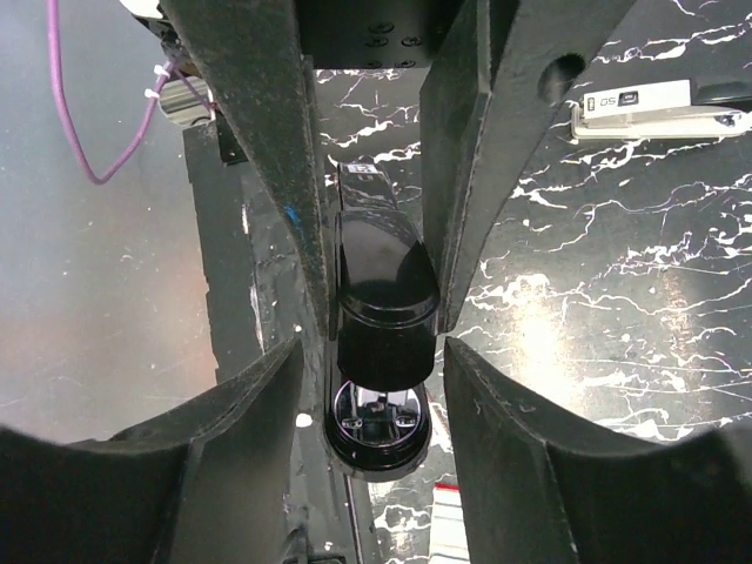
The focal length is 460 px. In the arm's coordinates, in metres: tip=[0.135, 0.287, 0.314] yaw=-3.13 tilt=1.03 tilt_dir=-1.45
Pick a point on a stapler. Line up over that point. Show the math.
Stapler: pixel (642, 105)
Going straight down, the gripper lands at: (372, 347)
Offset right in the image ≈ 0.187 m
Offset up in the image ≈ 0.210 m
Image right, in the arm's axes = (cos(yaw), sin(yaw)) = (cos(-3.13), sin(-3.13)) = (-1.000, -0.012)
Image up, in the arm's axes = (-sin(yaw), cos(yaw)) = (0.012, -1.000)
Move = offset right · image right + offset up · image up = 0.187 · (-1.000, -0.012) + 0.210 · (0.012, -1.000) = (-0.184, -0.212) m
New position = tip + move = (0.135, 0.287) + (-0.184, -0.212) = (-0.049, 0.075) m
Distance to move = √((-0.184)² + (-0.212)²) = 0.281 m
Lined up before the move (within 0.02 m)? 0.281 ≥ 0.02, so no
